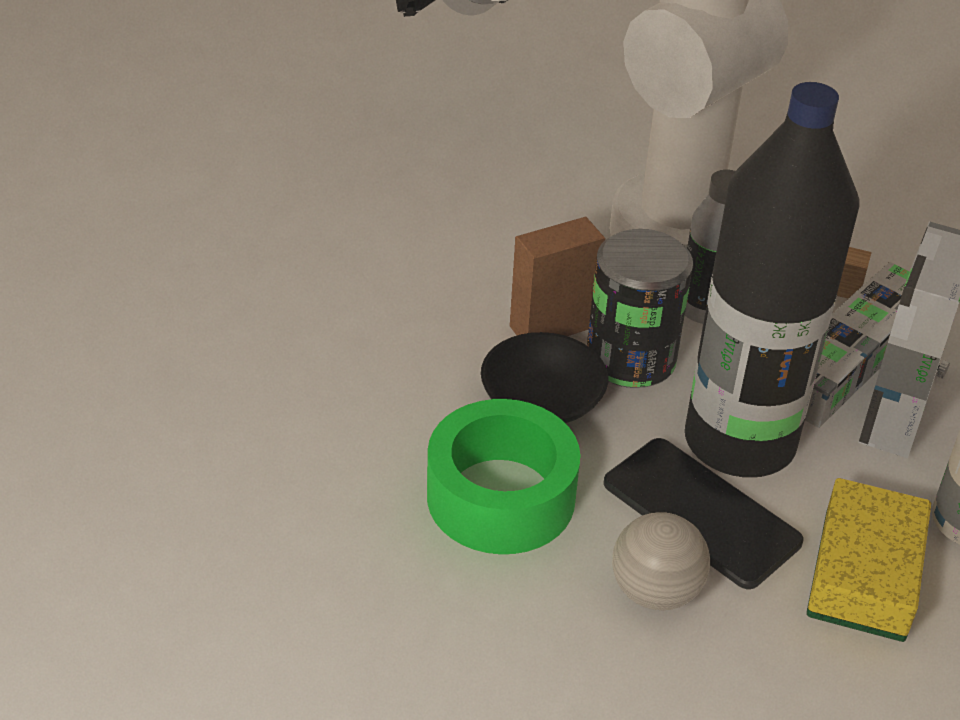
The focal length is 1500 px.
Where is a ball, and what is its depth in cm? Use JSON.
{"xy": [661, 561], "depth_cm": 99.8}
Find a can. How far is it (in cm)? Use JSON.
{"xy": [639, 305], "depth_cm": 114.2}
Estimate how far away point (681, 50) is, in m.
1.175
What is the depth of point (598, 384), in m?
1.179
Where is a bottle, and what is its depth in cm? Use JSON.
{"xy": [772, 292], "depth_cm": 101.6}
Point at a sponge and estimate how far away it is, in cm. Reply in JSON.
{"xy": [870, 560], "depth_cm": 103.3}
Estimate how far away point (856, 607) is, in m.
1.019
